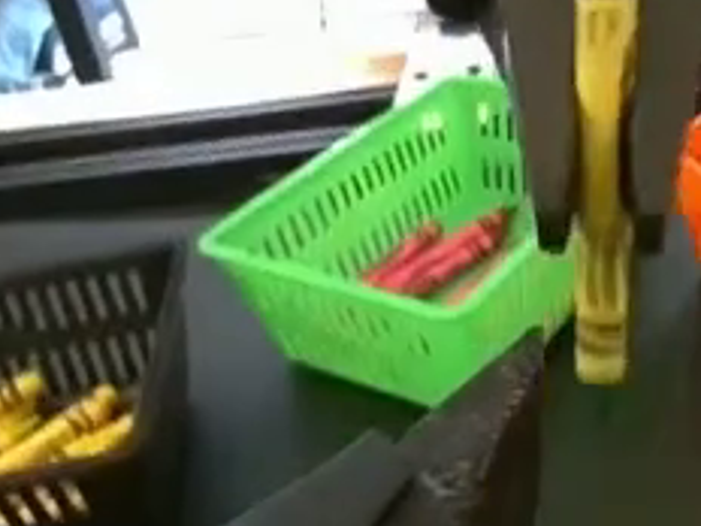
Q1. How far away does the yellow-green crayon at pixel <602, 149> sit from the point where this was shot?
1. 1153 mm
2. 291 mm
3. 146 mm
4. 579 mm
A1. 3

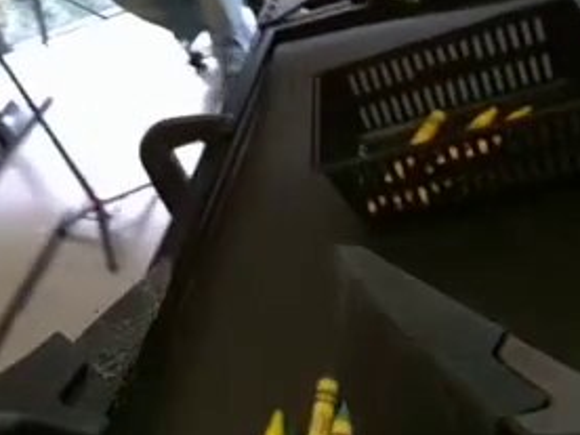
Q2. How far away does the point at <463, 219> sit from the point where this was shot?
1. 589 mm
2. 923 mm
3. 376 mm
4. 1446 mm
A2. 3

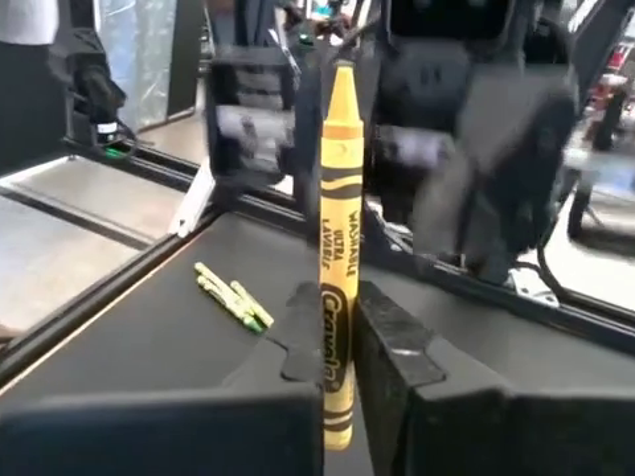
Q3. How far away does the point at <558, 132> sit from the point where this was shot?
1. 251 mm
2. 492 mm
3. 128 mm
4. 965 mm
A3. 3

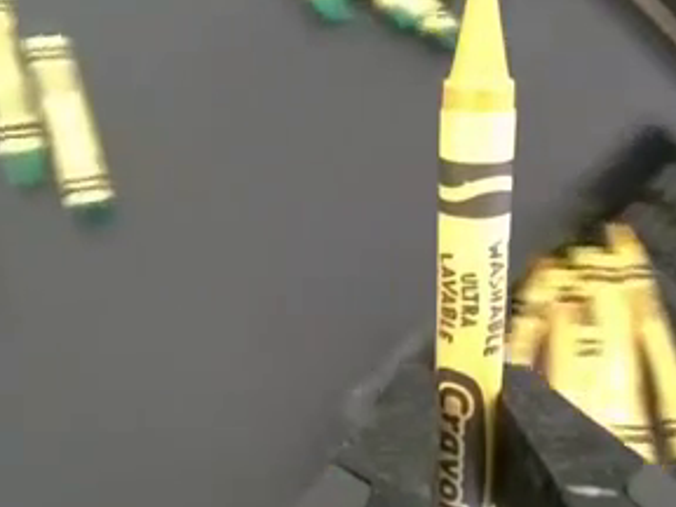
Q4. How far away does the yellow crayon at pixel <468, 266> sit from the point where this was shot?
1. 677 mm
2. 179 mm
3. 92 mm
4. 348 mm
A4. 3

